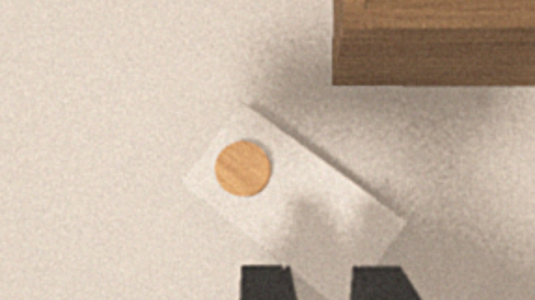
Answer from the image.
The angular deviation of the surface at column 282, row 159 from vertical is 89 degrees.
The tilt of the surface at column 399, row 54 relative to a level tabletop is 90 degrees.
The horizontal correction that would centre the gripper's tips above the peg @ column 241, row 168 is 3.5 cm.
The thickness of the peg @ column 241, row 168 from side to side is 1.6 cm.
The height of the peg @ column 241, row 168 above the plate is 1.0 cm.
